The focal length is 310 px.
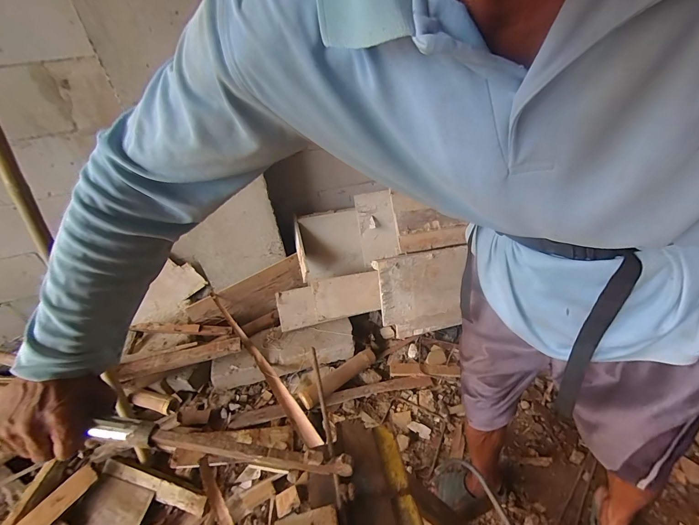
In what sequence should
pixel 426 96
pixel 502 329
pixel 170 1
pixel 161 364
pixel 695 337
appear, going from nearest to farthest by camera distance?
pixel 426 96 → pixel 695 337 → pixel 502 329 → pixel 170 1 → pixel 161 364

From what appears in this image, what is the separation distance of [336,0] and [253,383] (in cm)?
134.3

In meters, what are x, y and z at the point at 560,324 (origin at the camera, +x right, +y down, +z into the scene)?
(0.289, 0.085, 0.420)

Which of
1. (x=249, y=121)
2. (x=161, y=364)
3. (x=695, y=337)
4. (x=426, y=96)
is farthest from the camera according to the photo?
(x=161, y=364)

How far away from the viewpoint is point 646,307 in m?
0.356

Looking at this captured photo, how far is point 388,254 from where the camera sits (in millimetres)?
1454

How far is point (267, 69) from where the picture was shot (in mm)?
226

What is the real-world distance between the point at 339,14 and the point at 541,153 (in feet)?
0.494

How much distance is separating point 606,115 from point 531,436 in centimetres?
124.2

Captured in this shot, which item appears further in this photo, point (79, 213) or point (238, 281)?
point (238, 281)

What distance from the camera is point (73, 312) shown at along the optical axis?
347mm

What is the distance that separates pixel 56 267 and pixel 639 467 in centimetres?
93.1

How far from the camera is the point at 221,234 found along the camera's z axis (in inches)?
46.59

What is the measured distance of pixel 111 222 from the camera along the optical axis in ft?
1.122

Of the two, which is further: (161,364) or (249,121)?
(161,364)

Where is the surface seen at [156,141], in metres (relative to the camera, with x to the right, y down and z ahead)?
(-0.191, -0.119, 0.305)

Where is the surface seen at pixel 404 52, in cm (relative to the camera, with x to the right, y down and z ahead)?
(3.4, -13.1, 19.1)

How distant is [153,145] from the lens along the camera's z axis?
0.308 m

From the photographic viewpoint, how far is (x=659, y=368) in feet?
1.403

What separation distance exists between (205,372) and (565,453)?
1363 mm

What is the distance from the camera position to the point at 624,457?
53.8cm

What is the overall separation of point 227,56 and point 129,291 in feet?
1.046

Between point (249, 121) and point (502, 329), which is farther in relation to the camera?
point (502, 329)
